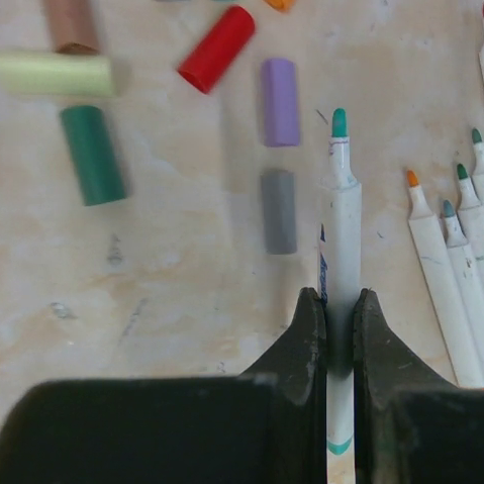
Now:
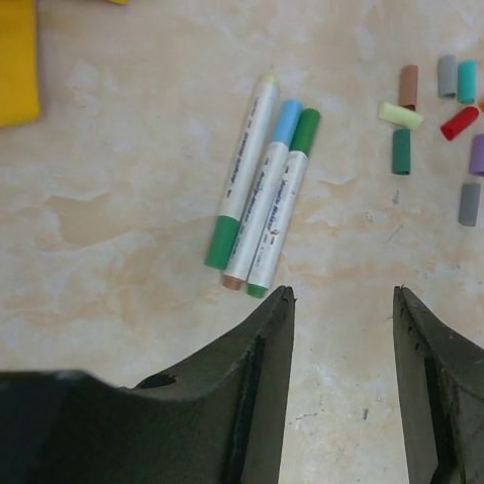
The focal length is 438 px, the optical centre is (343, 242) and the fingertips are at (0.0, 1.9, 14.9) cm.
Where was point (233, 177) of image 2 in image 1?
out of view
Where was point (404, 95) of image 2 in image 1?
[56, 22]
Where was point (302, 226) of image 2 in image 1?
out of view
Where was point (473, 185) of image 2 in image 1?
[275, 172]
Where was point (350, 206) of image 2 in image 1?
[8, 305]
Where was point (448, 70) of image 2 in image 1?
out of view
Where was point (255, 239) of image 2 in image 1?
out of view
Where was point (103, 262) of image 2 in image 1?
out of view
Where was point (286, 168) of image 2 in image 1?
out of view
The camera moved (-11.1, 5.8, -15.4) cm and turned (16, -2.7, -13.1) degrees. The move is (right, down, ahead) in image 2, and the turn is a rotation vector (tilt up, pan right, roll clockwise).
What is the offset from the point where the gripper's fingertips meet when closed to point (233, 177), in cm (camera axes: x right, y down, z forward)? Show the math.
Same point in image 1: out of view, so can't triangulate
Depth ≈ 25.5 cm
Right of the camera = (x - centre x) × depth / focal length = (233 - 343) × 25.5 / 438 = -6.4 cm
Down from the camera = (y - centre y) × depth / focal length = (177 - 242) × 25.5 / 438 = -3.8 cm
From the fingertips = (right, down, depth) - fingertips = (-6.4, -3.8, 25.5) - (0.0, 1.9, 14.9) = (-6.4, -5.7, 10.6) cm
If I closed now, would that point be between the fingertips? no
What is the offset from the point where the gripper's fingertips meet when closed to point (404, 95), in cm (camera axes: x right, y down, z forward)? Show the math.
Same point in image 1: (56, 22)
Lens distortion: small
Corrected for the turn = (56, 22) rotated by (-16, 2.7, 13.1) degrees = (149, 114)
Disparity in x = 149 - 404 = -255 px
Pixels from centre = 149 - 343 = -194 px
Depth = (focal length × move right - pixels from centre × move ahead) / disparity = (438 × (-11.1) - (-194) × (-15.4)) / (-255) = (-4861.8 - 2987.6) / (-255) = -7849.4 / (-255) = 30.8 cm
Right of the camera = (x - centre x) × depth / focal length = (404 - 343) × 30.8 / 438 = 4.3 cm
Down from the camera = (y - centre y) × depth / focal length = (95 - 242) × 30.8 / 438 = -10.3 cm
From the fingertips = (right, down, depth) - fingertips = (4.3, -10.3, 30.8) - (0.0, 1.9, 14.9) = (4.3, -12.2, 15.9) cm
If I closed now, would that point be between the fingertips? no
